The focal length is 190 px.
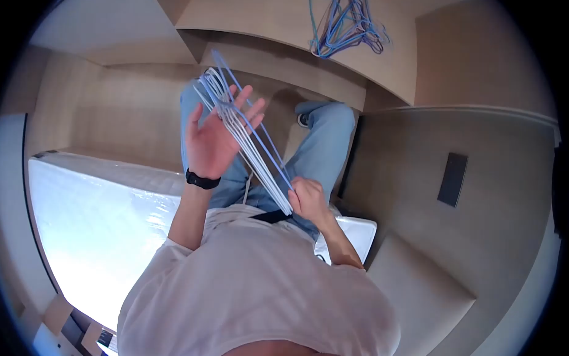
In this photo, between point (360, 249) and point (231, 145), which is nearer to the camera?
point (231, 145)

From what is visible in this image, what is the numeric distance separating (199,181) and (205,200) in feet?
0.14

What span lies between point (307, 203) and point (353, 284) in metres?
0.18

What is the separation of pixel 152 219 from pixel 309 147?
21.46 inches

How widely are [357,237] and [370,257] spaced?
128 millimetres

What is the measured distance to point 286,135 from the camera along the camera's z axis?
1.00m

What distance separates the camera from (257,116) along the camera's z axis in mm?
308

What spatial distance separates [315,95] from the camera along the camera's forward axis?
0.96 metres

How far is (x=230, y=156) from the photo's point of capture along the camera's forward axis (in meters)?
0.32

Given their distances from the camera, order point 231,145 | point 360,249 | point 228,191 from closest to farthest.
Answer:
1. point 231,145
2. point 228,191
3. point 360,249

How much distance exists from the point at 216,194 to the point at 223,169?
20.0 centimetres

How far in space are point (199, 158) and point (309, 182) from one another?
221 millimetres

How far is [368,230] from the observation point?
0.68 meters

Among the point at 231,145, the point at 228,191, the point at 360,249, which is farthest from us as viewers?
the point at 360,249

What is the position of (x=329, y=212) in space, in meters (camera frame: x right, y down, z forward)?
(0.105, 0.079, 0.430)

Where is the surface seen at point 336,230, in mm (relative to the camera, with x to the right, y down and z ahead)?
(130, 128, 443)

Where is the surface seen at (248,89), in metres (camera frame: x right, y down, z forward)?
(-0.060, -0.153, 0.295)

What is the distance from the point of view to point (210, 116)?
284 millimetres

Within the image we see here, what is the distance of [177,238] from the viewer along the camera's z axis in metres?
0.30

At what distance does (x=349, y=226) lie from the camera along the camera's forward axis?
2.204ft

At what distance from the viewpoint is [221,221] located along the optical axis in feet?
1.50
